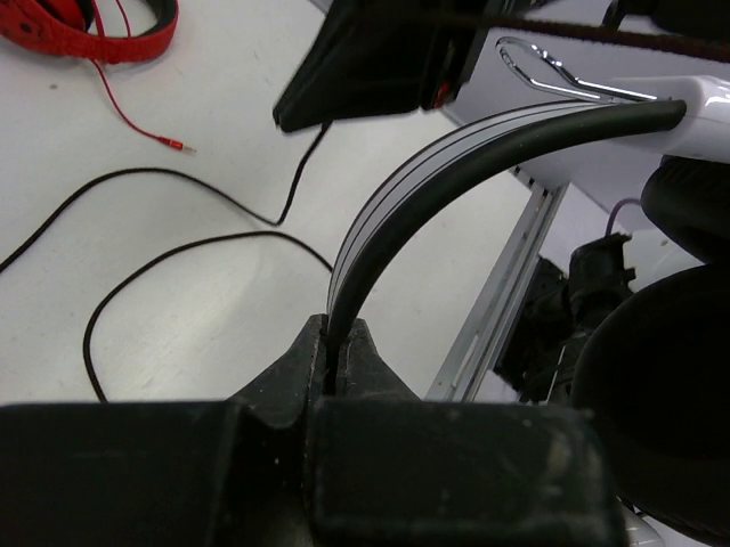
need distance the spot at (189, 254) to the spot at (351, 95)
Measure in millimetres. Roughly is fine. Format: JSON
Answer:
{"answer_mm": 246}
Tell me how far into the scene the spot at (351, 95) sits, measured from the camera. Measure in millimetres. Roughly is fine. Format: JSON
Answer:
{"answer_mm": 241}
Tell me the distance between the camera and the spot at (478, 238). Measure in millimetres. Roughly is fine. Format: JSON
Answer:
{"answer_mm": 587}
